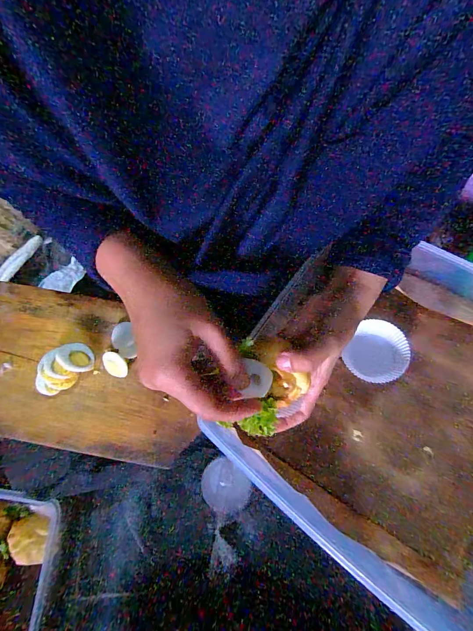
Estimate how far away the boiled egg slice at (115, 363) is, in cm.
37.3
